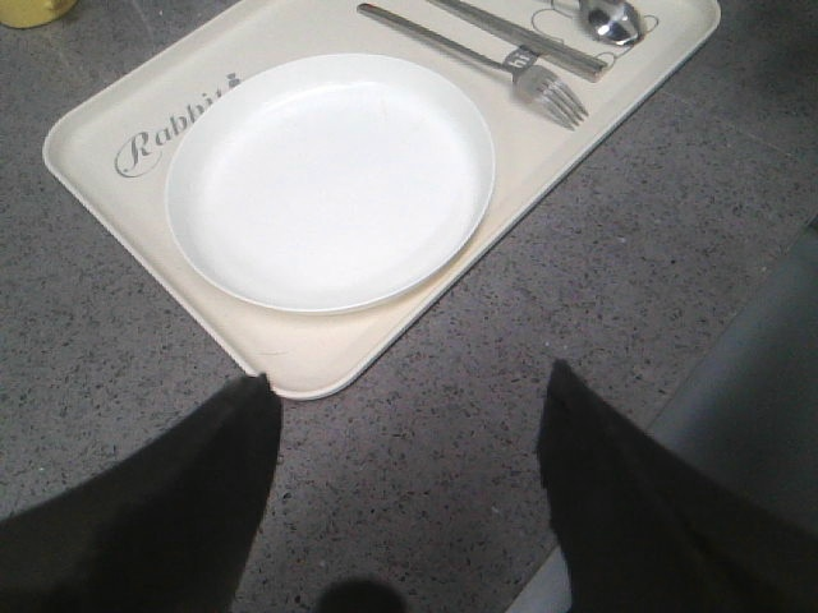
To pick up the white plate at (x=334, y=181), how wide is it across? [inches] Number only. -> 7
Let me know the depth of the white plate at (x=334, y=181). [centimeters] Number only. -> 37
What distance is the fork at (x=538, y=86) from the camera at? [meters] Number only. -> 0.37
